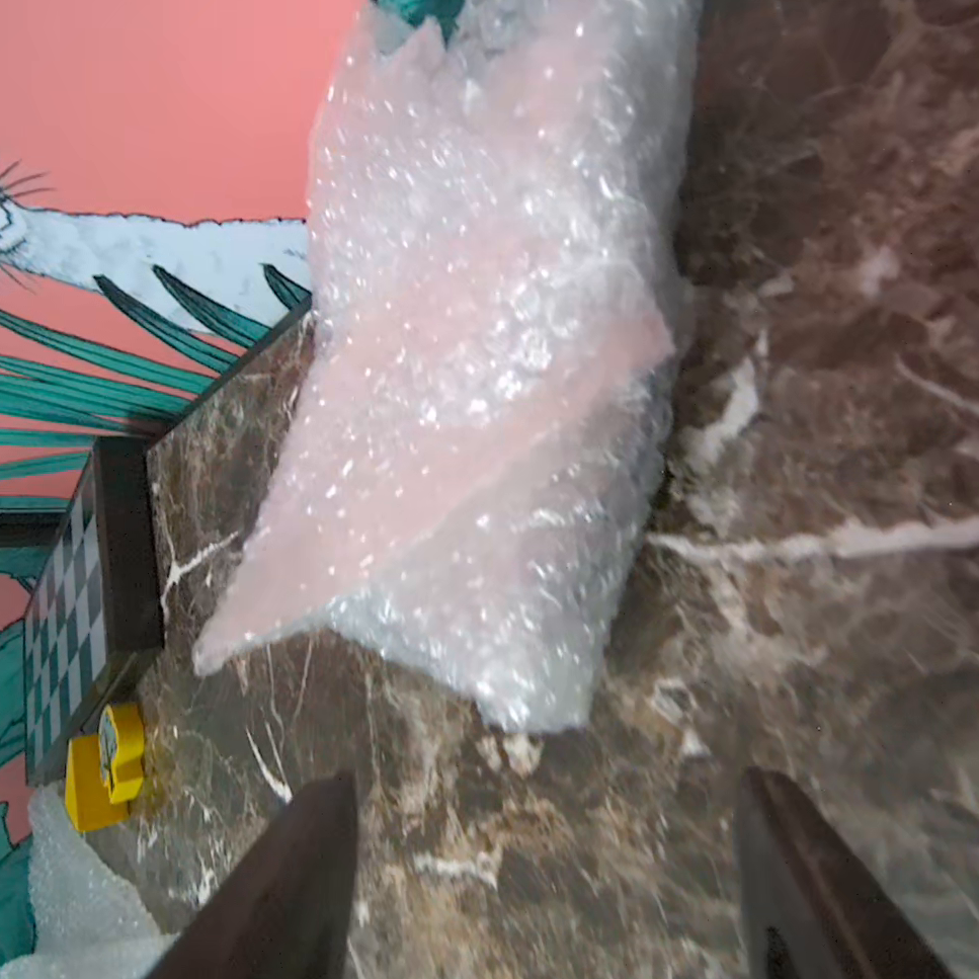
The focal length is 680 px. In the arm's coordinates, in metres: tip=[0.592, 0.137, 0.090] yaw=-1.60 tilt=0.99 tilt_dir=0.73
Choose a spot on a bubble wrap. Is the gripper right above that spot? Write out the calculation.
Bubble wrap: at (468, 470)
Where the gripper would land: (771, 737)
Offset right in the picture ≈ -0.051 m
Offset up in the picture ≈ 0.052 m
Picture right, in the arm's axes = (cos(yaw), sin(yaw)) = (cos(-1.60), sin(-1.60)) = (-0.029, -1.000)
Picture up, in the arm's axes = (-sin(yaw), cos(yaw)) = (1.000, -0.029)
Move = offset right · picture right + offset up · picture up = -0.051 · (-0.029, -1.000) + 0.052 · (1.000, -0.029) = (0.053, 0.049) m
New position = tip + move = (0.592, 0.137) + (0.053, 0.049) = (0.645, 0.186) m
Length of the move = √(0.053² + 0.049²) = 0.072 m
Lined up (within 0.02 m)? 0.072 ≥ 0.02, so no
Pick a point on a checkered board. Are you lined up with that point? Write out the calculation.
Checkered board: at (96, 604)
Where the gripper would land: (771, 737)
Offset right in the picture ≈ -0.434 m
Offset up in the picture ≈ 0.006 m
Picture right, in the arm's axes = (cos(yaw), sin(yaw)) = (cos(-1.60), sin(-1.60)) = (-0.029, -1.000)
Picture up, in the arm's axes = (-sin(yaw), cos(yaw)) = (1.000, -0.029)
Move = offset right · picture right + offset up · picture up = -0.434 · (-0.029, -1.000) + 0.006 · (1.000, -0.029) = (0.019, 0.434) m
New position = tip + move = (0.592, 0.137) + (0.019, 0.434) = (0.611, 0.571) m
Length of the move = √(0.019² + 0.434²) = 0.434 m
Lined up (within 0.02 m)? 0.434 ≥ 0.02, so no
